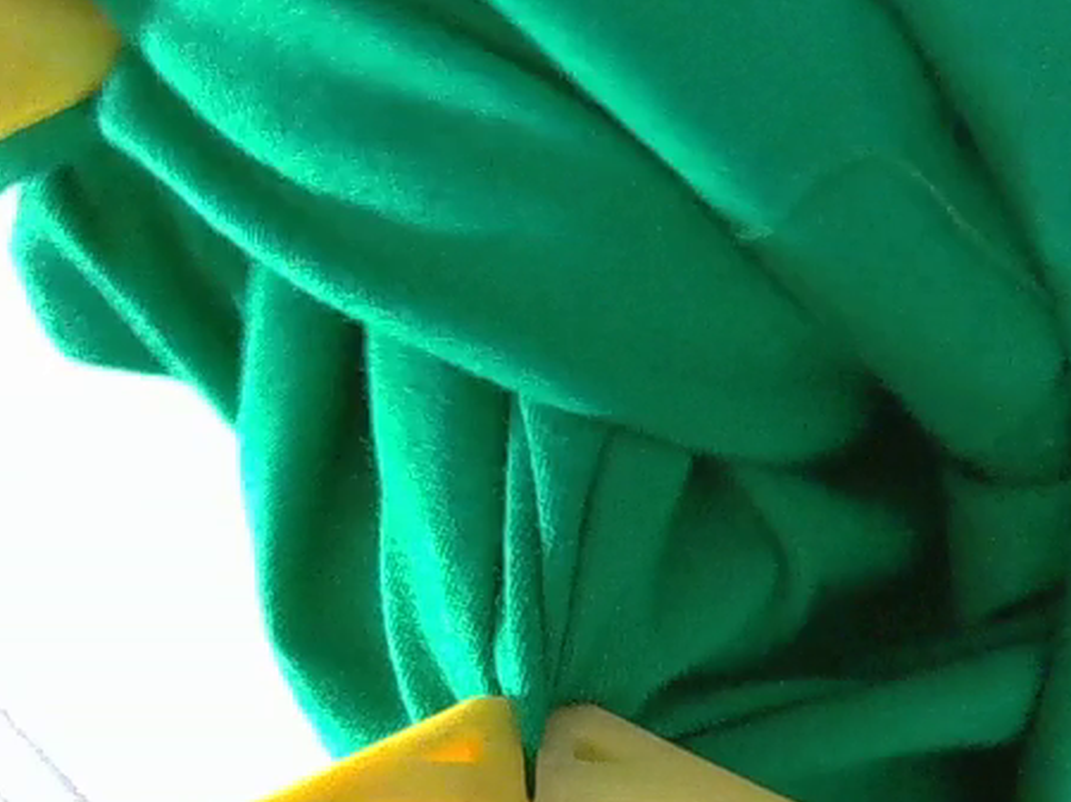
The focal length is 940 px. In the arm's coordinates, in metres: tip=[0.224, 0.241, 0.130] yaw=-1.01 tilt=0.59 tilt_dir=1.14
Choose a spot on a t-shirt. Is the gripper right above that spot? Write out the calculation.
T-shirt: at (760, 177)
Spot straight below the gripper: (710, 580)
Gap right in the image ~ 0.023 m
Gap up in the image ~ 0.057 m
Image right, in the arm's axes = (cos(yaw), sin(yaw)) = (cos(-1.01), sin(-1.01)) = (0.532, -0.847)
Image up, in the arm's axes = (-sin(yaw), cos(yaw)) = (0.847, 0.532)
Move = gap right * image right + gap up * image up = 0.023 * (0.532, -0.847) + 0.057 * (0.847, 0.532) = (0.061, 0.011) m
New position = tip + move = (0.224, 0.241) + (0.061, 0.011) = (0.285, 0.252) m
Length of the move = sqrt(0.061**2 + 0.011**2) = 0.062 m
Lined up (within 0.02 m)? 0.062 >= 0.02, so no
